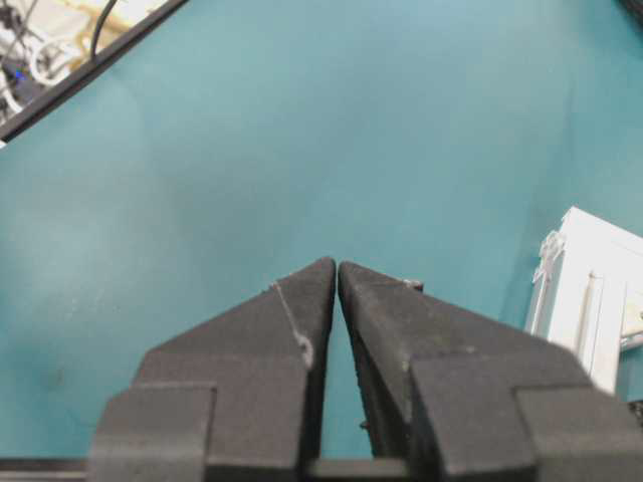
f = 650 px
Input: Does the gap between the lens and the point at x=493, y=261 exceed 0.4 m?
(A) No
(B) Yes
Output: (A) No
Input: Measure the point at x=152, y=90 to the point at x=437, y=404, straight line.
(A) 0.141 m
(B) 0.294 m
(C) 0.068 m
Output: (B) 0.294 m
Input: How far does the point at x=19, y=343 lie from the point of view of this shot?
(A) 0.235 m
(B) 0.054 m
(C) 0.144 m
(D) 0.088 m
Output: (A) 0.235 m
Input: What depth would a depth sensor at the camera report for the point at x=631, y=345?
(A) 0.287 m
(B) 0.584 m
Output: (A) 0.287 m
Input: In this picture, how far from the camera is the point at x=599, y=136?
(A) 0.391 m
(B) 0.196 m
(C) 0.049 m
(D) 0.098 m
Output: (A) 0.391 m
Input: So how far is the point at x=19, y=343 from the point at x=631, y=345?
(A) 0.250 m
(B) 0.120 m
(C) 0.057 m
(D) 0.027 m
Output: (A) 0.250 m
